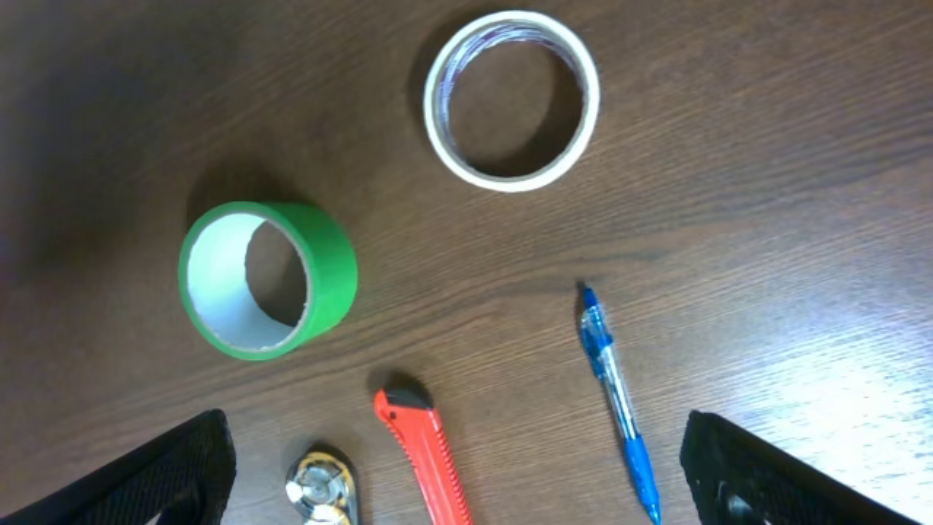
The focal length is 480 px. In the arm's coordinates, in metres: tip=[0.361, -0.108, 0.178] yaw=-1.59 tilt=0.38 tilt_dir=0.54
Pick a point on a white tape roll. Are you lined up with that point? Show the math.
White tape roll: at (510, 26)
Where the gripper would land: (530, 289)
Gap right in the picture ≈ -0.011 m
Gap up in the picture ≈ 0.140 m
Picture right, in the arm's axes = (cos(yaw), sin(yaw)) = (cos(-1.59), sin(-1.59)) = (-0.019, -1.000)
Picture up, in the arm's axes = (-sin(yaw), cos(yaw)) = (1.000, -0.019)
Move = gap right × picture right + gap up × picture up = -0.011 × (-0.019, -1.000) + 0.140 × (1.000, -0.019) = (0.140, 0.008) m
Goal = tip + move = (0.361, -0.108) + (0.140, 0.008) = (0.501, -0.100) m
Length of the move = √(0.140² + 0.008²) = 0.140 m
Lined up (within 0.02 m)? 0.140 ≥ 0.02, so no
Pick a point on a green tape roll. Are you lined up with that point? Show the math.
Green tape roll: at (235, 325)
Where the gripper would land: (530, 289)
Gap right in the picture ≈ -0.175 m
Gap up in the picture ≈ -0.025 m
Picture right, in the arm's axes = (cos(yaw), sin(yaw)) = (cos(-1.59), sin(-1.59)) = (-0.019, -1.000)
Picture up, in the arm's axes = (-sin(yaw), cos(yaw)) = (1.000, -0.019)
Move = gap right × picture right + gap up × picture up = -0.175 × (-0.019, -1.000) + (-0.025) × (1.000, -0.019) = (-0.022, 0.175) m
Goal = tip + move = (0.361, -0.108) + (-0.022, 0.175) = (0.339, 0.067) m
Length of the move = √((-0.022)² + 0.175²) = 0.176 m
Lined up (within 0.02 m)? 0.176 ≥ 0.02, so no
